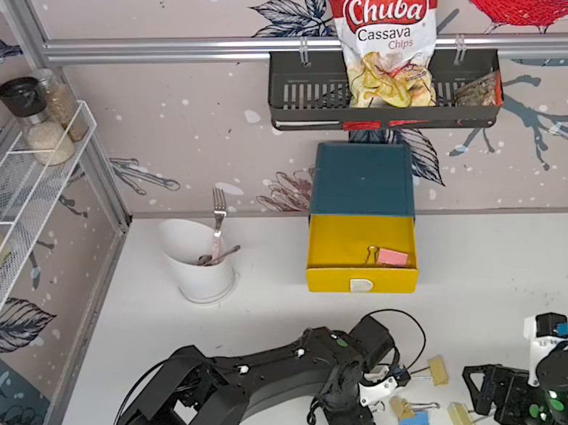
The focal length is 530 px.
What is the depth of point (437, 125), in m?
0.927
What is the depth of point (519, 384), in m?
0.642
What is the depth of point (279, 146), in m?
1.150
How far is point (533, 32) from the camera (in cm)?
96.7
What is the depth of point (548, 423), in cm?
60.2
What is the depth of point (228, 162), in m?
1.178
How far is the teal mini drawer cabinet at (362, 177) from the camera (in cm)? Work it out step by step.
Edge pixels: (311, 177), (413, 177)
True size ≈ 19.3 cm
Apparent size = 413 - 311 = 102 px
Depth = focal length · true size / apparent size = 530 · 19.3 / 102 = 100.3 cm
